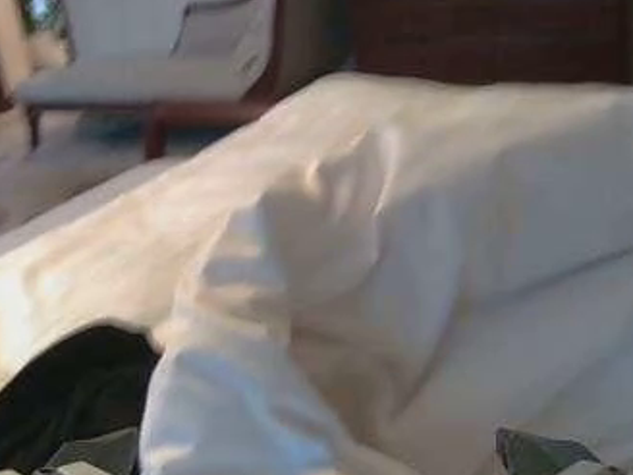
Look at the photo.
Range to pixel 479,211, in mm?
426 mm.
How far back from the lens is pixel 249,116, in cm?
204.2 cm.
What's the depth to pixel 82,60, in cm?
452.8 cm.
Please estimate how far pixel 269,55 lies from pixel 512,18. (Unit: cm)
100.9 cm.
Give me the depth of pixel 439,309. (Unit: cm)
42.5 cm.
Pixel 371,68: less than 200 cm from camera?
No.
